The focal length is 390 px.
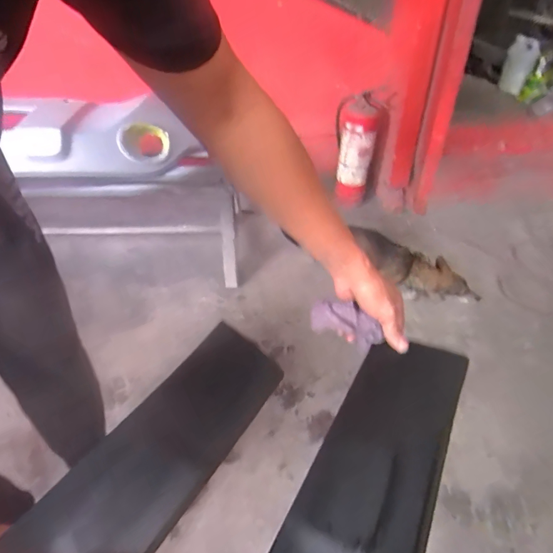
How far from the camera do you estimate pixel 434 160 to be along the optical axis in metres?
1.134

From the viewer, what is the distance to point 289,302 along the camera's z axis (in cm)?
130.8

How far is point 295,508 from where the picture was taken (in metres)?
0.385

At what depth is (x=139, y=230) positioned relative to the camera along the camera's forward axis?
1.524 metres

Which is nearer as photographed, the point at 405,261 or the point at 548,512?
the point at 548,512

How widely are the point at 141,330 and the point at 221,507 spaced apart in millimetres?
602

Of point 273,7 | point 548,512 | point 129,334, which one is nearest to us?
point 548,512

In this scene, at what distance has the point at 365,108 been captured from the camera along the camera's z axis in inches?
57.42

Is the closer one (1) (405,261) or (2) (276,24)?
(1) (405,261)

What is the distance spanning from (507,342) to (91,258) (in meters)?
1.465

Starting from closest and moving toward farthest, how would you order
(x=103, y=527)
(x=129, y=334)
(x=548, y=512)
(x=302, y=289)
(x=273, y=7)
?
(x=103, y=527), (x=548, y=512), (x=129, y=334), (x=302, y=289), (x=273, y=7)

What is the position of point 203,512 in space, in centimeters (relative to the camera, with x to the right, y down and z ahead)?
(-15.4, 49.8, 81.6)

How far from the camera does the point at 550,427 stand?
3.915ft

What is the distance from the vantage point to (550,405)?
46.88 inches

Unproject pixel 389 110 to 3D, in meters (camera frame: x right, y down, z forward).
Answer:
(0.451, -0.663, 1.541)

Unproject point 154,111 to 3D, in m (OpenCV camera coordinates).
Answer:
(-0.379, -0.514, 1.203)

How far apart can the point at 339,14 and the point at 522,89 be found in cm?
150.1

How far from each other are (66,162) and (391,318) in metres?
1.010

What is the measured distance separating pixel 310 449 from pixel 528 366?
2.543 ft

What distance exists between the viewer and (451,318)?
125.5cm

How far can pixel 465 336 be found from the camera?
1228 mm

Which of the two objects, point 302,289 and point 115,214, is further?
point 115,214

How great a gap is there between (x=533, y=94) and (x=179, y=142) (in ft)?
6.959
